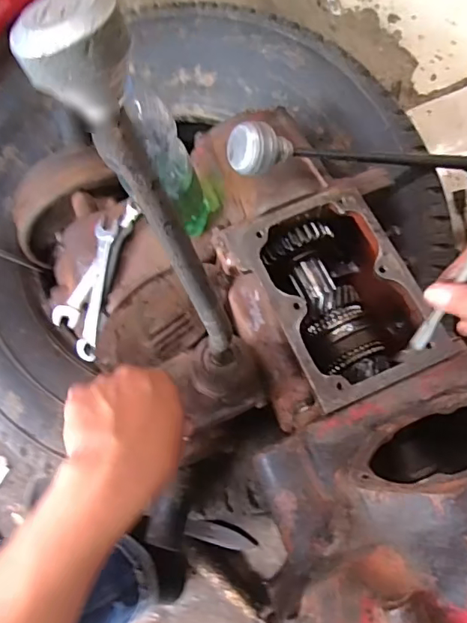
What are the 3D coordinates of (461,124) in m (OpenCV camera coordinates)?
(0.368, -0.301, 0.813)

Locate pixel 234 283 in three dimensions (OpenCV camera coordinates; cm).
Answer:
(0.1, -3.0, 53.9)

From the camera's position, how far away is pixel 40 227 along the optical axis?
0.639m

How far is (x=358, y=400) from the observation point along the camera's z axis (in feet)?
1.500

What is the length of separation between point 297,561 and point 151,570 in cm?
26.1

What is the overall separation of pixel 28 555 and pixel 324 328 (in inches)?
13.33

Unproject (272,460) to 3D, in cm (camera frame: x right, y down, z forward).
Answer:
(3.7, 14.1, 47.8)

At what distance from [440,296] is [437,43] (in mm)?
672

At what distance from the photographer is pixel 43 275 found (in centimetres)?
71.4

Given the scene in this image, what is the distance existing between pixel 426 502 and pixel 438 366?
14.4cm

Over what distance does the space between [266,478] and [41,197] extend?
41.6 centimetres

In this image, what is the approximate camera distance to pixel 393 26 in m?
0.834

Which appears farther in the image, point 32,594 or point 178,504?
point 178,504

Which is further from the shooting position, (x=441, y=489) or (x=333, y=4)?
(x=333, y=4)

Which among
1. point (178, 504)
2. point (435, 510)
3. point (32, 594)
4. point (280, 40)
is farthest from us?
point (280, 40)

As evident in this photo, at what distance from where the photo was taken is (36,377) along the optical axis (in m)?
0.670

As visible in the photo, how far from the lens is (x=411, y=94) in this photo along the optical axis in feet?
2.717

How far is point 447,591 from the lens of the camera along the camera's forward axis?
32.9 centimetres

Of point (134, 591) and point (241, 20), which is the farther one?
point (241, 20)

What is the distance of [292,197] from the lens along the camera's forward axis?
1.767ft

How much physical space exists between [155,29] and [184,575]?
0.768 m

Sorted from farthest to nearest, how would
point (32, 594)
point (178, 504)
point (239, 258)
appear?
1. point (178, 504)
2. point (239, 258)
3. point (32, 594)

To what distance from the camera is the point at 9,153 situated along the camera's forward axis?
0.713 m
